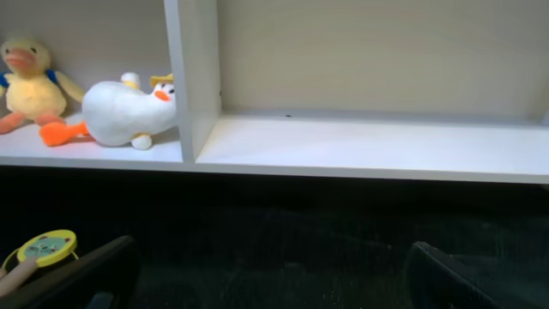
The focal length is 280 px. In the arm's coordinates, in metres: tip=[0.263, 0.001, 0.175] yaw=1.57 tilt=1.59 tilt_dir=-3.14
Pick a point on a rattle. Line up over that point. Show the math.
Rattle: at (42, 249)
Spot straight below the gripper: below the image
Error right in the image ≈ -0.240 m
Error up in the image ≈ 0.134 m
Image right, in the arm's axes = (cos(yaw), sin(yaw)) = (cos(1.57), sin(1.57)) = (0.001, 1.000)
Image up, in the arm's axes = (-sin(yaw), cos(yaw)) = (-1.000, 0.001)
Move = error right * image right + error up * image up = -0.240 * (0.001, 1.000) + 0.134 * (-1.000, 0.001) = (-0.134, -0.240) m
Goal = tip + move = (0.263, 0.001) + (-0.134, -0.240) = (0.129, -0.239) m
Length of the move = sqrt((-0.134)^2 + (-0.240)^2) = 0.275 m
Lined up already (within 0.02 m)? 0.275 >= 0.02, so no
